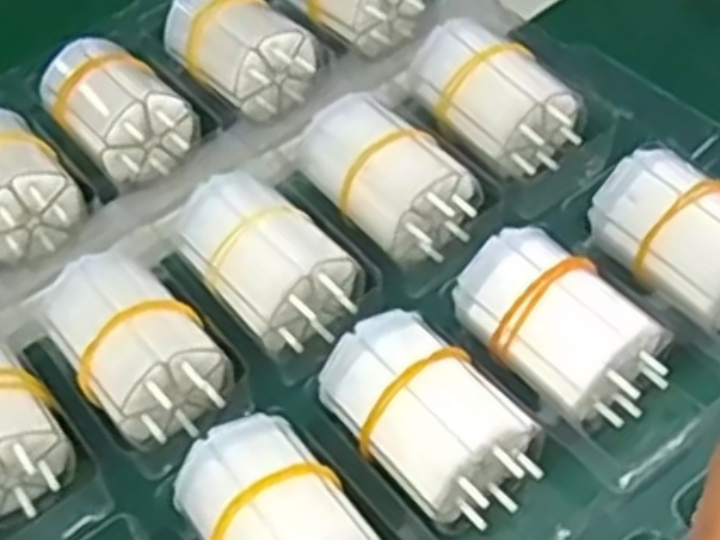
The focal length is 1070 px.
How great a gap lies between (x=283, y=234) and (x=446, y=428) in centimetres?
9.2

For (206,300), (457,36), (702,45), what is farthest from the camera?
(702,45)

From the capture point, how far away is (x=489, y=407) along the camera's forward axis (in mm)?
298

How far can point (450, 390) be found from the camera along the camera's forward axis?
0.298m

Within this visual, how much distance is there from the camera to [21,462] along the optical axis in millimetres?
311

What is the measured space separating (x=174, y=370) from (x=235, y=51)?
0.468ft

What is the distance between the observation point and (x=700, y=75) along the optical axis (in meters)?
0.434

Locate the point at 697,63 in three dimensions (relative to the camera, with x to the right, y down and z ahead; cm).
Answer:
(13.7, -8.4, 43.5)

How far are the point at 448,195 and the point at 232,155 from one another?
0.102 meters

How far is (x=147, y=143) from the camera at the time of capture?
0.396 metres

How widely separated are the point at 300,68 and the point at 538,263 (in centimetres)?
13.8

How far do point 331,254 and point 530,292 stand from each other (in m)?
0.069

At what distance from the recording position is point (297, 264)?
0.336m

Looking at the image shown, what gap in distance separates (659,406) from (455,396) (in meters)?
0.072

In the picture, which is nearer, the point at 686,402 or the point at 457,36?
the point at 686,402

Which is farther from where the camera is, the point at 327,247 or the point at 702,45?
the point at 702,45

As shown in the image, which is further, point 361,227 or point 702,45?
point 702,45

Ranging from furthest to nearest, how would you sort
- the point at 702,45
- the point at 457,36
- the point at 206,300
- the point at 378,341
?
the point at 702,45
the point at 457,36
the point at 206,300
the point at 378,341

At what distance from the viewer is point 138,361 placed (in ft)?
1.044

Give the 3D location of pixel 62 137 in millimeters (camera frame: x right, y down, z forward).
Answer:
(-110, -49, 404)

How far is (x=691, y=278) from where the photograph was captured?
320mm

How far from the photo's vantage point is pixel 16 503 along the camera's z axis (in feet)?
1.055

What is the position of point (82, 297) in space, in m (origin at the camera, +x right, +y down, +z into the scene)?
(-0.088, 0.009, 0.345)
